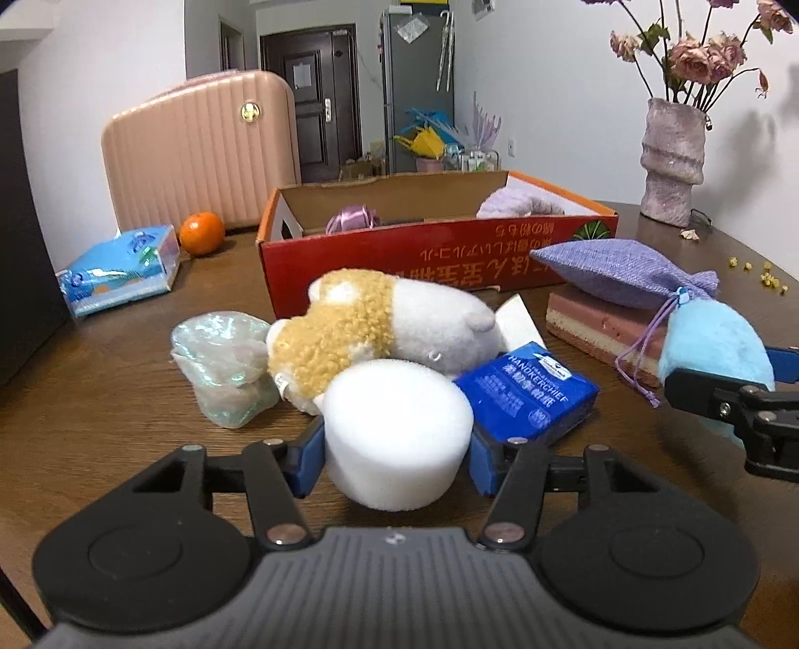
Question: A gripper sweeps horizontally across the image from the left edge to the right edge. Which does it pass first, the blue tissue pack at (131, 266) or the white sponge?
Answer: the blue tissue pack

Question: Which side should I shove the blue tissue pack from, left or right, so it slides out of the frame across the more distant side edge?
Answer: left

Question: Reading the photo as a north-up map, which of the blue tissue pack or the white sponge would you reach first when walking in from its northern edge?
Answer: the blue tissue pack

